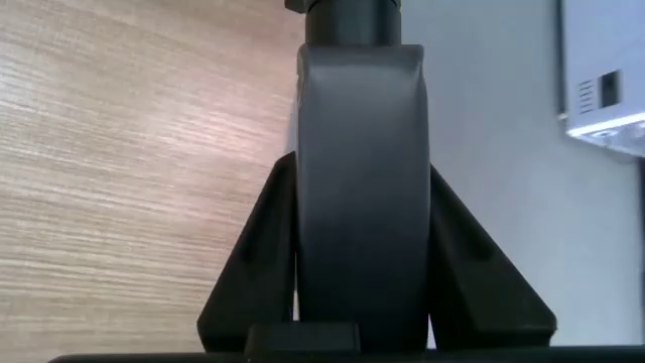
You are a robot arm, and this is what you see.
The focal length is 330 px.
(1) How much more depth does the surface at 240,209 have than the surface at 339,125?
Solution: About 17.6 centimetres
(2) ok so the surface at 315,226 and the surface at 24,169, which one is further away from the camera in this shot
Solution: The surface at 24,169
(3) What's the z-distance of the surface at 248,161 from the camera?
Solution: About 26.8 centimetres
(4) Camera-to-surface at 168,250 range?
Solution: About 24.0 centimetres
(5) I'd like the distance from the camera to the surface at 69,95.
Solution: About 23.1 centimetres
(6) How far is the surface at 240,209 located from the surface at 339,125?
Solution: About 19.2 centimetres
